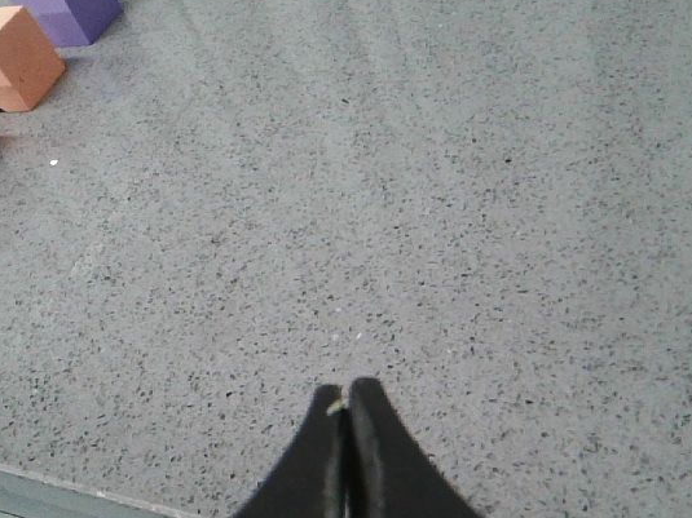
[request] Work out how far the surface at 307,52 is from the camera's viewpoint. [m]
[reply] Approximately 0.473 m.
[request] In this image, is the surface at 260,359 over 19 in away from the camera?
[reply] No.
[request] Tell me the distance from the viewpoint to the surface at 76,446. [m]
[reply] Approximately 0.291 m.
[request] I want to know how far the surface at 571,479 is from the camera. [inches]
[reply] Approximately 9.1 in.
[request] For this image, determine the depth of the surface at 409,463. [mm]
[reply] Approximately 84 mm.
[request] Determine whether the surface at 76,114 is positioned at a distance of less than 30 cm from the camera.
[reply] No.
